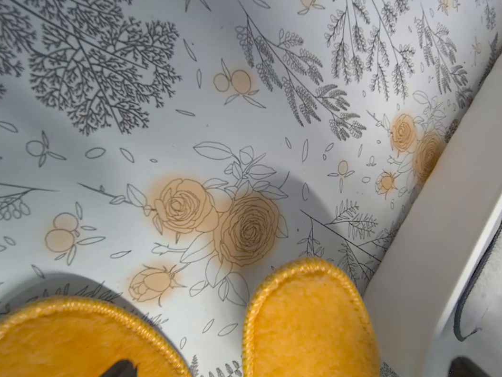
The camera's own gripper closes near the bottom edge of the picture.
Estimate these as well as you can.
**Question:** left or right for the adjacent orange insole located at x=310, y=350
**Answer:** right

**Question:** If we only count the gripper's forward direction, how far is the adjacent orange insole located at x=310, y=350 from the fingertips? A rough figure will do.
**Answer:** 53 mm

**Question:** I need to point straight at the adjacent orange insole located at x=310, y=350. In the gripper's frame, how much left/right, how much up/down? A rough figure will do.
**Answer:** right by 12 mm, down by 58 mm

